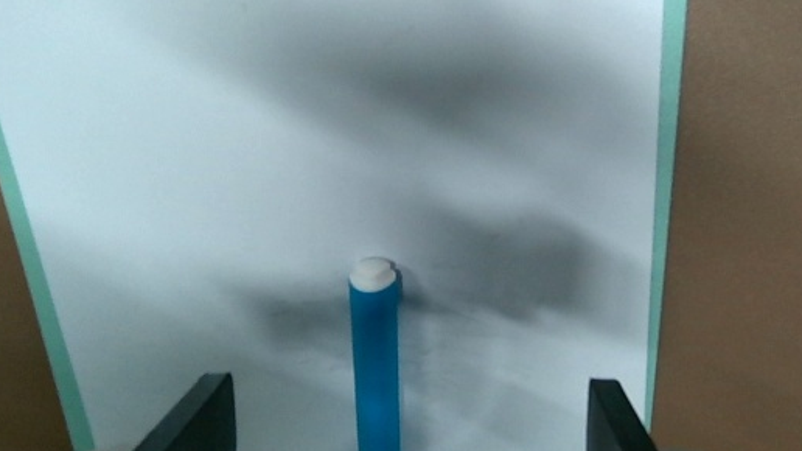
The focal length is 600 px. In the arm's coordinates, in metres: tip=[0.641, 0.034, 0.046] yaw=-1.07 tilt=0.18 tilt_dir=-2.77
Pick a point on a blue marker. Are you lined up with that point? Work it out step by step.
Blue marker: pixel (375, 280)
Spot straight below the gripper: (426, 304)
Gap right in the image: about -0.017 m
Gap up in the image: about 0.014 m
Image right, in the arm's axes = (cos(yaw), sin(yaw)) = (cos(-1.07), sin(-1.07)) = (0.480, -0.877)
Image up, in the arm's axes = (-sin(yaw), cos(yaw)) = (0.877, 0.480)
Move = gap right * image right + gap up * image up = -0.017 * (0.480, -0.877) + 0.014 * (0.877, 0.480) = (0.004, 0.022) m
Target = tip + move = (0.641, 0.034) + (0.004, 0.022) = (0.645, 0.056) m
Distance to move = sqrt(0.004^2 + 0.022^2) = 0.022 m
Lined up (within 0.02 m)? 0.022 >= 0.02, so no
